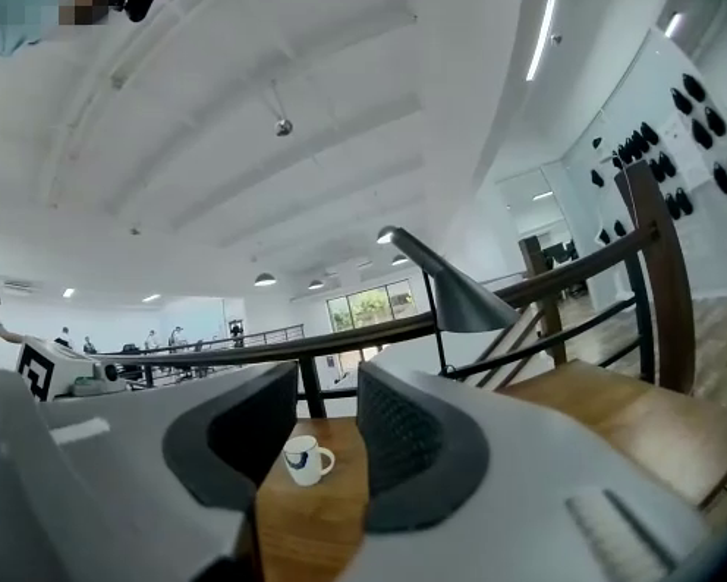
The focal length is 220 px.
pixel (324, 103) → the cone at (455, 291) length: 3.29 m
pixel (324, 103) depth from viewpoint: 2.39 m
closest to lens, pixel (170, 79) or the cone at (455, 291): the cone at (455, 291)
